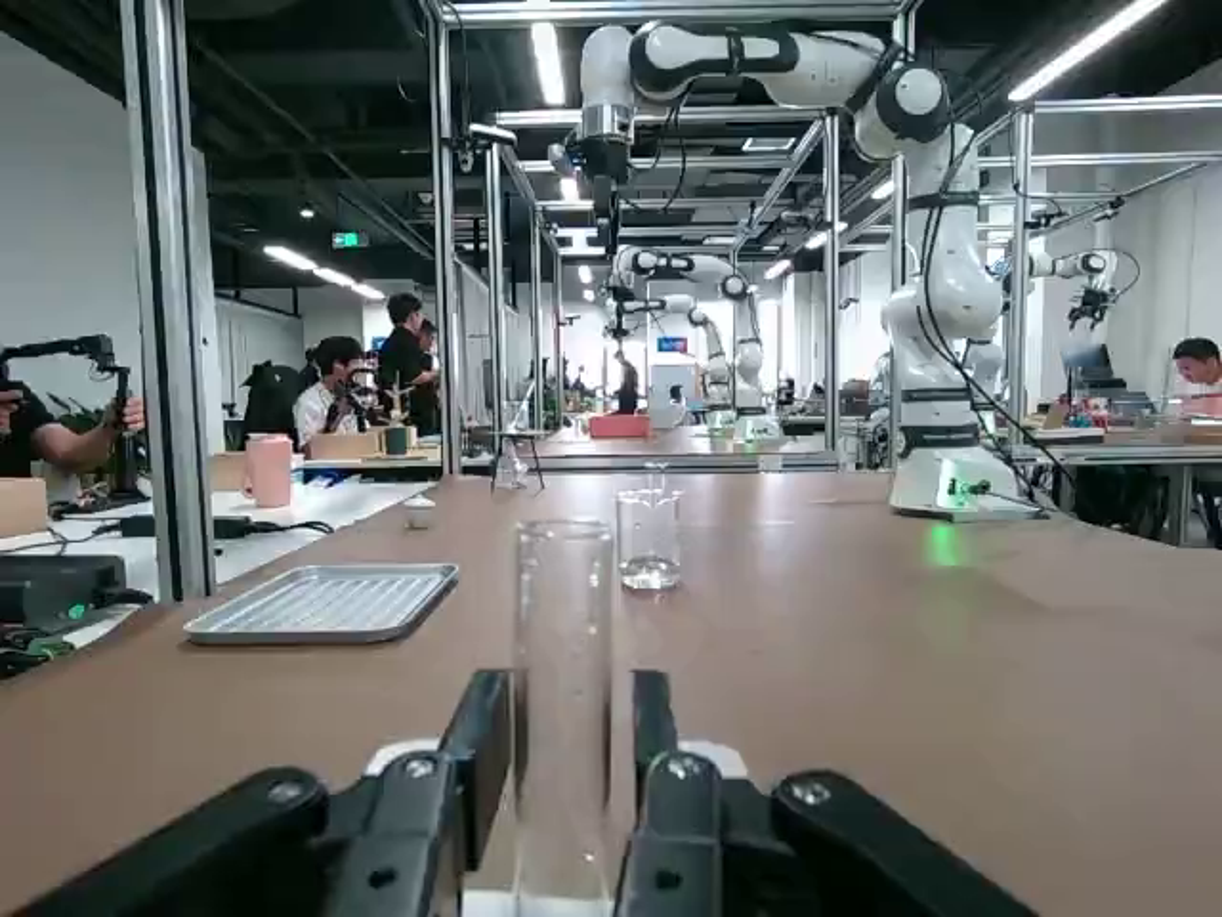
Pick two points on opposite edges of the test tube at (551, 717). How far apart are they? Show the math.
Physical size ≈ 1.7 cm
Edges: (518, 717), (610, 717)
Apparent size = 610 − 518 = 92 px
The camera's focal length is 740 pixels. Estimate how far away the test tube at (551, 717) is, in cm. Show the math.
Depth = focal length × physical size / apparent size = 740 × 1.7 / 92 = 13.7 cm
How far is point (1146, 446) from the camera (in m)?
2.676
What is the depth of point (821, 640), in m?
0.612
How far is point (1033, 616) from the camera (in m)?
0.659
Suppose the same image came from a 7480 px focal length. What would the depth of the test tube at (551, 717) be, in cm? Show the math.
Depth = focal length × physical size / apparent size = 7480 × 1.7 / 92 = 138.2 cm
